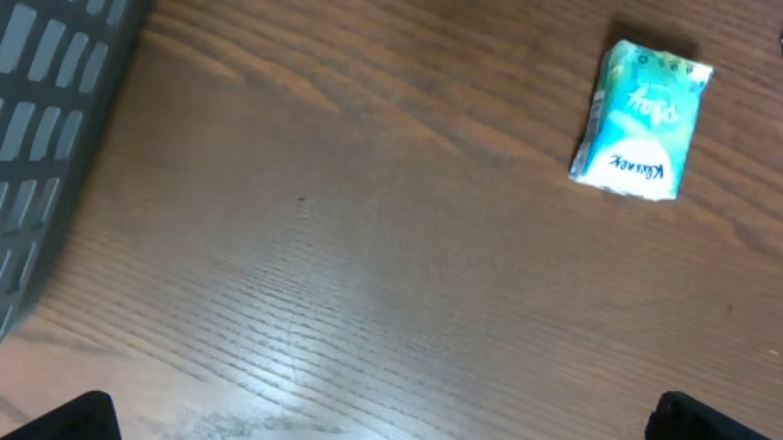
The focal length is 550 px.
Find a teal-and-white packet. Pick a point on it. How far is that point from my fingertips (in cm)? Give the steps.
Where the fingertips would meet: at (373, 426), depth ≈ 9.5 cm
Teal-and-white packet: at (646, 102), depth ≈ 28.2 cm
Ahead = object depth - fingertip depth = 28.2 - 9.5 = 18.7 cm
Right of the fingertips ≈ 13.9 cm
Down from the fingertips ≈ -10.0 cm
Straight-line distance = √(ahead² + right² + down²) = √(18.7² + 13.9² + (-10.0)²) = 25.4 cm
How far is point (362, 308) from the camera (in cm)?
33.0
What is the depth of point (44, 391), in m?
0.342
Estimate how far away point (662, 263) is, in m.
0.322
